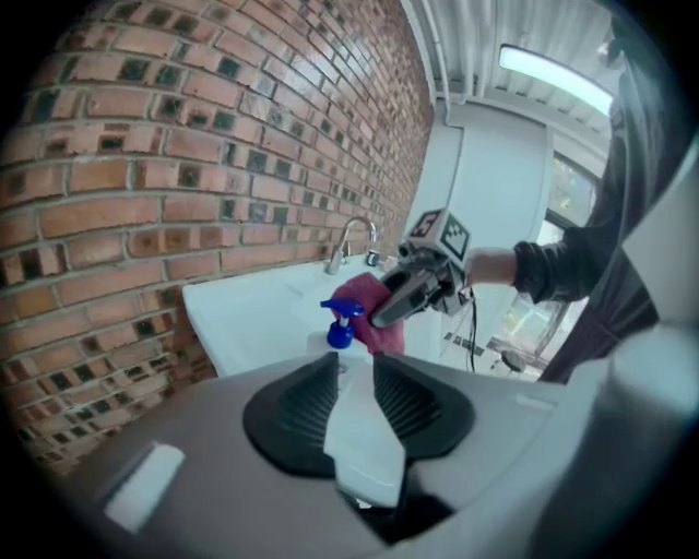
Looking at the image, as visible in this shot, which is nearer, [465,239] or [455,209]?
[465,239]

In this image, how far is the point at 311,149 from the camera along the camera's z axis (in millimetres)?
417

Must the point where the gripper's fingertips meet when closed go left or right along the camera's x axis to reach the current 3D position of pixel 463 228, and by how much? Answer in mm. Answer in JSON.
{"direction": "right", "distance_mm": 149}

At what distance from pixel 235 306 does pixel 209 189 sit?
0.865 feet

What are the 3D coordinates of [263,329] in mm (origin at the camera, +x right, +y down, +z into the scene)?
(-188, 112, 319)

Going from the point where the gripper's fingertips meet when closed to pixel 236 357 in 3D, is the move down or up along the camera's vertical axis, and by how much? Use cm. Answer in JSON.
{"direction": "down", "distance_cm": 8.4}

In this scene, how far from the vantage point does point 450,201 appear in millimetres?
1501

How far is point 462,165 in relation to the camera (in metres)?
1.361

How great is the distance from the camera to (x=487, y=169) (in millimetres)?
1249

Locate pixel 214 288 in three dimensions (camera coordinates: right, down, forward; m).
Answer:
(-0.323, 0.028, 0.322)

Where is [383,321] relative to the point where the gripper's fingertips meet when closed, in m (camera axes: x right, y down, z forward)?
(0.032, 0.003, 0.091)

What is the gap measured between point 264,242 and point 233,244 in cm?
9.2

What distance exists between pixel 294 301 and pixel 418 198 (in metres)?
1.787

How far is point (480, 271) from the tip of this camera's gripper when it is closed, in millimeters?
243

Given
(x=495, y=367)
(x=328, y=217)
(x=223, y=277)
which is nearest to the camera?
(x=223, y=277)

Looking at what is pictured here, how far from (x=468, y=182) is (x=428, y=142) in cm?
64.9

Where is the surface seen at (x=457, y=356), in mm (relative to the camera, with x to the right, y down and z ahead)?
(1194, 904, 1581)

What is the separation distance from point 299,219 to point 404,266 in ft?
1.286

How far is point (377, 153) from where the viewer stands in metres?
0.724

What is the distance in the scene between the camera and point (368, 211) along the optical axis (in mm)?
887

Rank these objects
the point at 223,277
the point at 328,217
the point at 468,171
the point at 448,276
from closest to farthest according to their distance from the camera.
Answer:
the point at 448,276, the point at 223,277, the point at 328,217, the point at 468,171

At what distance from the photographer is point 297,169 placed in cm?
41.4

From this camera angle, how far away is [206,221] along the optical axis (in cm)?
27.2

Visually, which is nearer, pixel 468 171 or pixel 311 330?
pixel 311 330

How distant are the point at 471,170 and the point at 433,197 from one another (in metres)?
0.517

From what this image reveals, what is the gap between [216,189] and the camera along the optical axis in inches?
10.34

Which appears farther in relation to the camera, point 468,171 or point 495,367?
point 495,367
